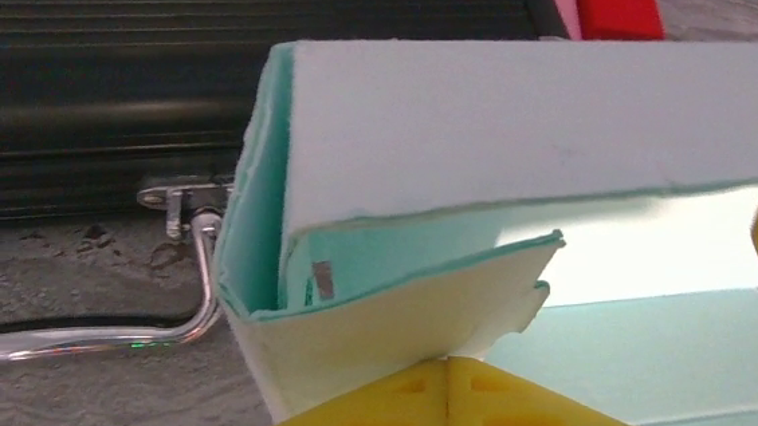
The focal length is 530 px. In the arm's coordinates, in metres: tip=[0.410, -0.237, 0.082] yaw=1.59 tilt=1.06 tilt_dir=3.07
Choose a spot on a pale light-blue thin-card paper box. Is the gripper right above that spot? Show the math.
Pale light-blue thin-card paper box: pixel (565, 125)
Where the gripper would land: (443, 390)
Error right in the picture ≈ 0.009 m
Error up in the picture ≈ 0.025 m
Picture right, in the arm's axes = (cos(yaw), sin(yaw)) = (cos(1.59), sin(1.59)) = (-0.019, 1.000)
Picture up, in the arm's axes = (-sin(yaw), cos(yaw)) = (-1.000, -0.019)
Move = error right · picture right + error up · picture up = 0.009 · (-0.019, 1.000) + 0.025 · (-1.000, -0.019) = (-0.025, 0.009) m
Goal = tip + move = (0.410, -0.237) + (-0.025, 0.009) = (0.385, -0.228) m
Length of the move = √((-0.025)² + 0.009²) = 0.027 m
Lined up (within 0.02 m)? 0.027 ≥ 0.02, so no
